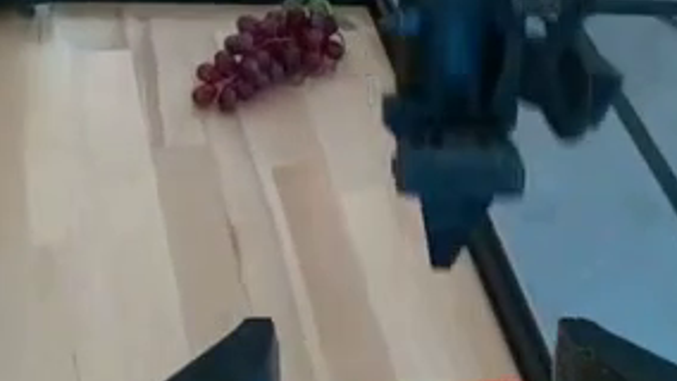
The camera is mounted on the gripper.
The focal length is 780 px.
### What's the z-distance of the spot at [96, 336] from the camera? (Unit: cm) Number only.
51

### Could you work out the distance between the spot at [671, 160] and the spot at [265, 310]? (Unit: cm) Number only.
180

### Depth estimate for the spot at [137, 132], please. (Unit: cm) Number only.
62

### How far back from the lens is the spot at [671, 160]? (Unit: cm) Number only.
209

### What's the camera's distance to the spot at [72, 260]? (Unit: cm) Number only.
53

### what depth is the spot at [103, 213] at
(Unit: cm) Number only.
57

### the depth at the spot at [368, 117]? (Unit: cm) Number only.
70

